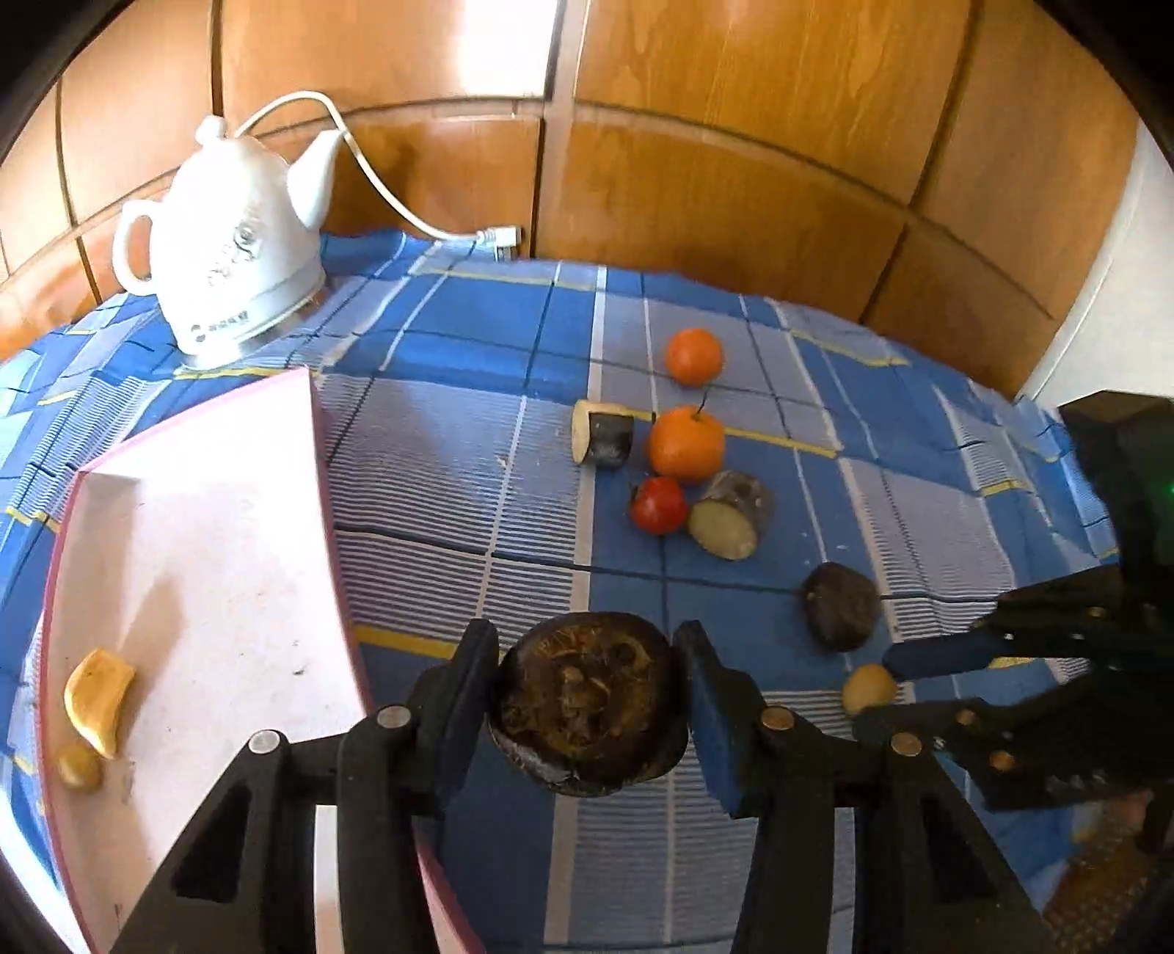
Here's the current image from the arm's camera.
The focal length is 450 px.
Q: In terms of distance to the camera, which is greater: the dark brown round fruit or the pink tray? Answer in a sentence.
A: It's the pink tray.
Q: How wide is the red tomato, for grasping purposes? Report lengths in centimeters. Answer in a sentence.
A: That'd be about 2.6 cm.
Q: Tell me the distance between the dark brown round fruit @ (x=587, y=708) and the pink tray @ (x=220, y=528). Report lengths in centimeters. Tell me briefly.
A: Straight line: 19.9 cm.
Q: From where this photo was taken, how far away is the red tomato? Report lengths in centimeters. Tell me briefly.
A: Roughly 19.7 cm.
